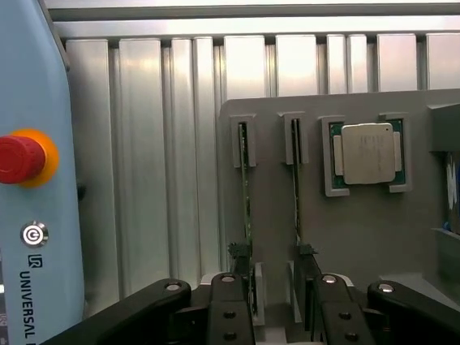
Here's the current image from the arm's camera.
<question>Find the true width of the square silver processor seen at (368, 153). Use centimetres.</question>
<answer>~3.8 centimetres</answer>
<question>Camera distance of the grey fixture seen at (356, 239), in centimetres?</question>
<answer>~24.3 centimetres</answer>
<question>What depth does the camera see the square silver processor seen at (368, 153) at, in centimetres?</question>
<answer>~22.9 centimetres</answer>
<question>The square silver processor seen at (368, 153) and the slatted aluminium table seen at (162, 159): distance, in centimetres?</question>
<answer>~15.4 centimetres</answer>
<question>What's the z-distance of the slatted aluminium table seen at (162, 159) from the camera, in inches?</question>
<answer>~9.7 inches</answer>
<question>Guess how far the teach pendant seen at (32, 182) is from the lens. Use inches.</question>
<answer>~8.0 inches</answer>
